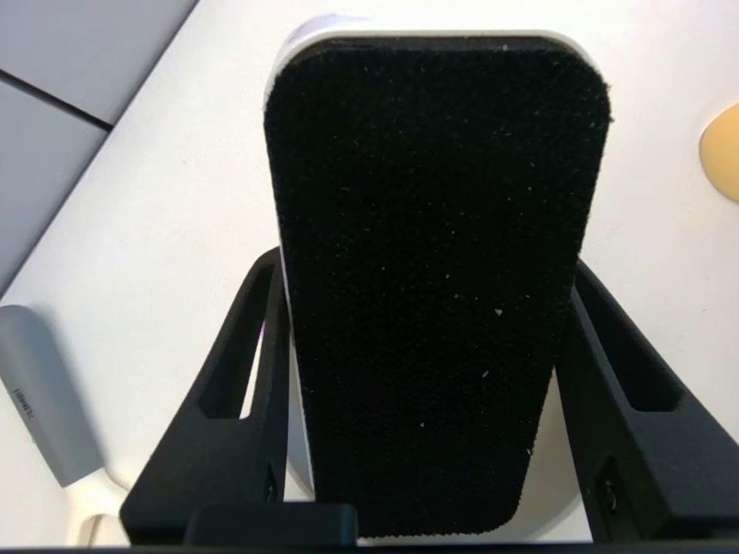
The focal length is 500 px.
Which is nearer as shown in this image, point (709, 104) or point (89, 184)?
point (709, 104)

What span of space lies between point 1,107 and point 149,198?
7.2 centimetres

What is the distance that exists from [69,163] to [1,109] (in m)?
0.046

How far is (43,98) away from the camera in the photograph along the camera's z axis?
207mm

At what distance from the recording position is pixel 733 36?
0.704 ft

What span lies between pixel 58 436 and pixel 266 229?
14.5cm

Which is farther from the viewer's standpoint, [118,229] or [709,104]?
[118,229]

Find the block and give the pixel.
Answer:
(435, 270)

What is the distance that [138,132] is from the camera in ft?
0.824

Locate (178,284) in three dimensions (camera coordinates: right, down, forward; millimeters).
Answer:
(-96, 4, 250)

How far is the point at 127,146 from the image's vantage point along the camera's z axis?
0.252m

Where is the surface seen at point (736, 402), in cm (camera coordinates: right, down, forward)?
(15.7, 5.4, 21.0)

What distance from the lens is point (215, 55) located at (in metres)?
0.247

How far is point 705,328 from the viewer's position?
21.2 cm

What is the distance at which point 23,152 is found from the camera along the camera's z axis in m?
0.214

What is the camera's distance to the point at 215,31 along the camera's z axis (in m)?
0.247

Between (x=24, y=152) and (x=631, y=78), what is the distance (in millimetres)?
270
